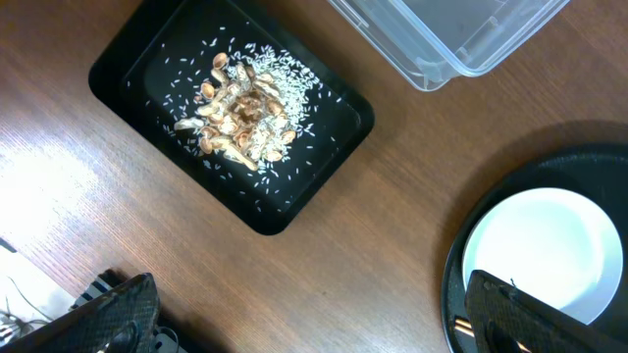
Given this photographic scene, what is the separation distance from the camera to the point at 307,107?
1.227 feet

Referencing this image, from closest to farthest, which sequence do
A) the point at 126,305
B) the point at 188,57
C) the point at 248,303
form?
the point at 126,305, the point at 188,57, the point at 248,303

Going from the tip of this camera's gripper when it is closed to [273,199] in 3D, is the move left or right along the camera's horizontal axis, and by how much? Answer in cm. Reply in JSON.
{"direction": "left", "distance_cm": 5.0}

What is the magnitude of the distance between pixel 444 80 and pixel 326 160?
16.2 cm

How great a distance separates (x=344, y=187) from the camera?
387 mm

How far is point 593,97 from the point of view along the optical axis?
0.373 meters

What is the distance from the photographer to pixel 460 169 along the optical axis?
0.383 metres

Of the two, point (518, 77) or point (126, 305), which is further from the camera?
point (518, 77)

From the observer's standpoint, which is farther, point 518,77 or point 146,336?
point 518,77

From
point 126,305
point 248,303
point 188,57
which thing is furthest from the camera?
point 248,303

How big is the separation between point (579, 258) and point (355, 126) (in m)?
0.318

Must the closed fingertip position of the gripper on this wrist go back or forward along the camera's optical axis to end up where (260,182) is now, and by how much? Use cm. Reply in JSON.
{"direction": "forward", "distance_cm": 28.9}

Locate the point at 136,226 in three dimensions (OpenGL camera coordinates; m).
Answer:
(-0.222, -0.061, -0.394)

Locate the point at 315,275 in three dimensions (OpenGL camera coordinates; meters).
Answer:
(0.000, -0.122, -0.398)

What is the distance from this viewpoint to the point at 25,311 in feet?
1.336

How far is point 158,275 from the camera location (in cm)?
40.0

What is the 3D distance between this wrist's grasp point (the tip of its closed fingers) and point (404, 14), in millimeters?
256

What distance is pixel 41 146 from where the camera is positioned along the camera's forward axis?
385 millimetres

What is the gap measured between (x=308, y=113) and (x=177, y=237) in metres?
0.224

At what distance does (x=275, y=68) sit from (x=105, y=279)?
1.090ft

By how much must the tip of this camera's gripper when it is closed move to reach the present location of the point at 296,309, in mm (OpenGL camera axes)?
(-23, -133, -308)

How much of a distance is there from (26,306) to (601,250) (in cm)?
72.1

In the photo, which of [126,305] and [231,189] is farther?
[231,189]

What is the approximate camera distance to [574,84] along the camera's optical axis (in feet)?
1.221

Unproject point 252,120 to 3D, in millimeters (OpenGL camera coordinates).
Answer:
(-73, 67, -369)

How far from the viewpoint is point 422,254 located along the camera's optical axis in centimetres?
39.4

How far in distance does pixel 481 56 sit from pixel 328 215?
23.6 centimetres
